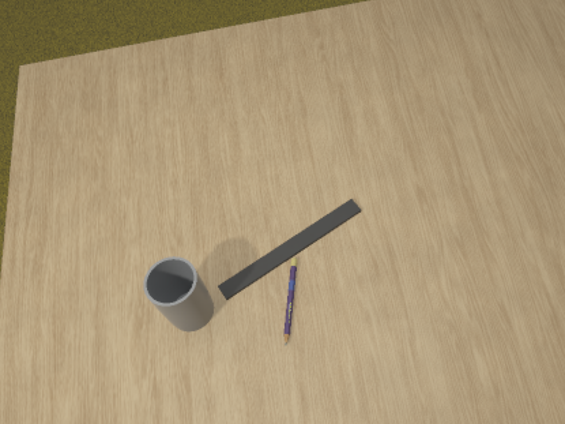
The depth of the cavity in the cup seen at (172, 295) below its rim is 0.10 meters.
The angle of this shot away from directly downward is 32 deg.
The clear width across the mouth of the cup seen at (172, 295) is 0.06 meters.
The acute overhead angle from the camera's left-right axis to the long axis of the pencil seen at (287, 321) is 84 deg.
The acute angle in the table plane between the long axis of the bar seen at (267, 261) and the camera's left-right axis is 33 deg.
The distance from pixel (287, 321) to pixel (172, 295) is 0.17 meters.
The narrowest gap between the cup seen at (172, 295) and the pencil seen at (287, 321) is 0.11 meters.
